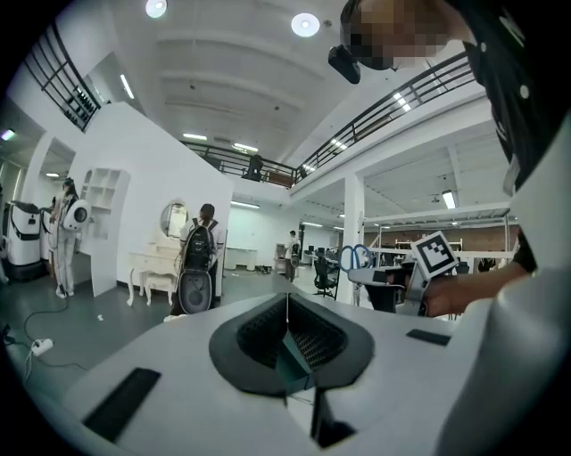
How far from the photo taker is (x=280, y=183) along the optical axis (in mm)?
4295

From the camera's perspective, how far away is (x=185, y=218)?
5.955 feet

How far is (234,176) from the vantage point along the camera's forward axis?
11.659 feet

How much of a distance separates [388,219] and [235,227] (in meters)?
4.317

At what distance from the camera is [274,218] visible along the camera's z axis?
16.808 ft

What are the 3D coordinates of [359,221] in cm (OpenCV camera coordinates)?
(112.6, -8.5, 190.4)

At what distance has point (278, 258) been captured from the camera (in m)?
5.038

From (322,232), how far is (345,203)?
3.783 metres

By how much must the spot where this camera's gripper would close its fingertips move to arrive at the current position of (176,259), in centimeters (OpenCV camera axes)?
(-153.4, 40.4, 143.4)

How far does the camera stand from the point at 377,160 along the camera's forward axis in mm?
1611

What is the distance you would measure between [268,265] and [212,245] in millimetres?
3755

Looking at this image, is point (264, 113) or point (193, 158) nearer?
point (193, 158)

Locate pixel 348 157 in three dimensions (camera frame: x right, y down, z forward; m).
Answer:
(1.067, -1.199, 2.039)

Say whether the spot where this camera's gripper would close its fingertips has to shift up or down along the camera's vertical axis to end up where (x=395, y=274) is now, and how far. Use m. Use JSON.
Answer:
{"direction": "down", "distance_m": 0.028}

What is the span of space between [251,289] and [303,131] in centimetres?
524.8

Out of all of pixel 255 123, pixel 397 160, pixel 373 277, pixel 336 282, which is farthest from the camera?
pixel 255 123

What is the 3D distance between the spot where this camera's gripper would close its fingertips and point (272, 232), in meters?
4.980

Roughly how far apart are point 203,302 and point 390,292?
157.2cm

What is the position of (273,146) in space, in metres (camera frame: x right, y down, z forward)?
(-0.635, -4.062, 6.181)

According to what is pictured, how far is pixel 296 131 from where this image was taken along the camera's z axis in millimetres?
4652

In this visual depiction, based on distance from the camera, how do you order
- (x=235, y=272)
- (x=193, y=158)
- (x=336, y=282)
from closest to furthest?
(x=193, y=158), (x=336, y=282), (x=235, y=272)

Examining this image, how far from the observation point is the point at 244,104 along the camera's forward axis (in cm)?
388.1

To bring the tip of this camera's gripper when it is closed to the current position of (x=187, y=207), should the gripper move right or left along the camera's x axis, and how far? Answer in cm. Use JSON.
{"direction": "left", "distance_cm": 155.0}

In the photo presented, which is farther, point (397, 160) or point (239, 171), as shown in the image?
point (239, 171)

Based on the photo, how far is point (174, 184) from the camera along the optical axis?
1.741m

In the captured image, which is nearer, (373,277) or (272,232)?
(373,277)

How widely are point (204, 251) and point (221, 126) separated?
6259mm
